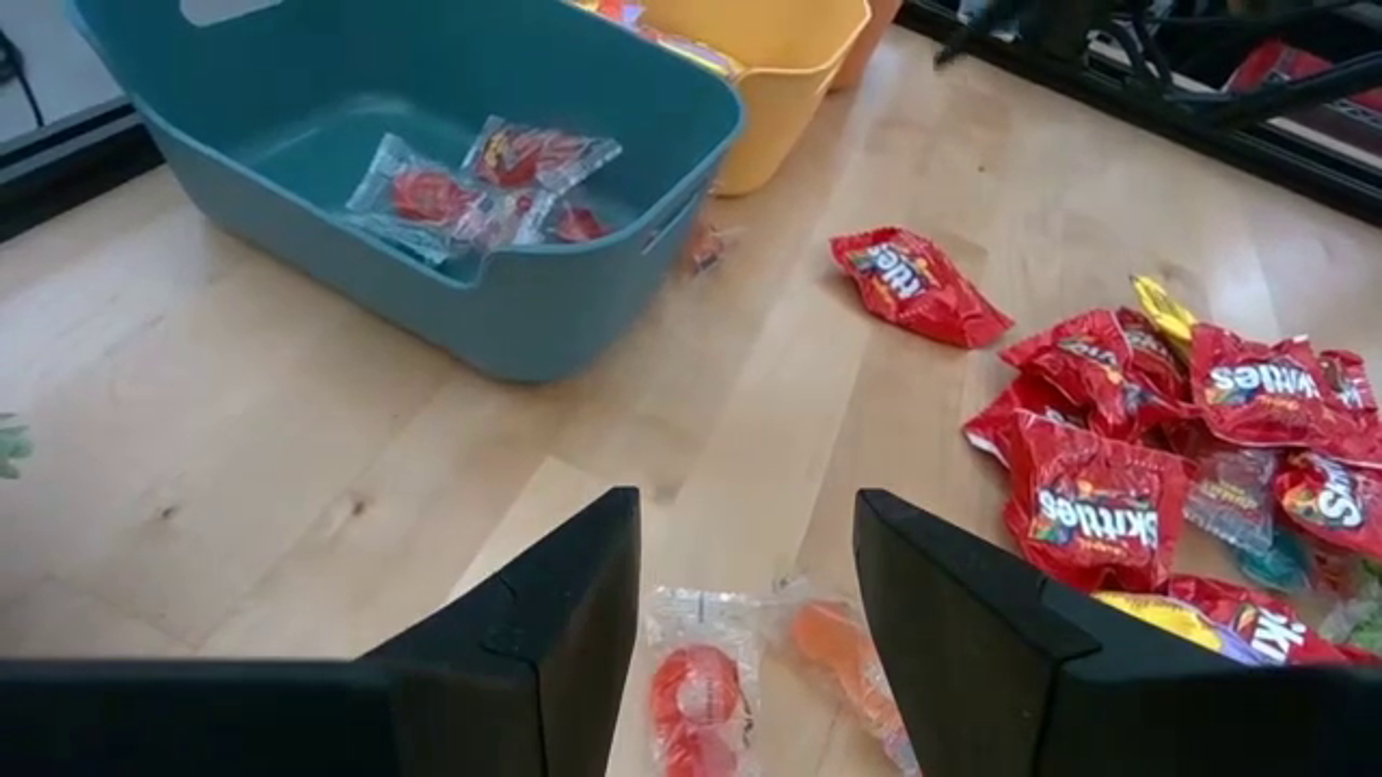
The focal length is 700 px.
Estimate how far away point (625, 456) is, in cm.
25.2
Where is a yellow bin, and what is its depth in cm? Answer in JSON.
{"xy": [784, 35], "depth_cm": 41.1}
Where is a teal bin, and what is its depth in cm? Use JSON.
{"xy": [271, 89], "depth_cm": 29.8}
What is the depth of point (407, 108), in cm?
33.8
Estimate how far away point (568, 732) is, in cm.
6.8
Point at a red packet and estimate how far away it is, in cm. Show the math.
Pixel: (918, 294)
Edges: (858, 233), (971, 346)
Apparent size = √((971 − 858)² + (346 − 233)²) = 160 px
Real size ≈ 7.9 cm
Depth = focal length × real size / apparent size = 700 × 7.9 / 160 = 34.6 cm
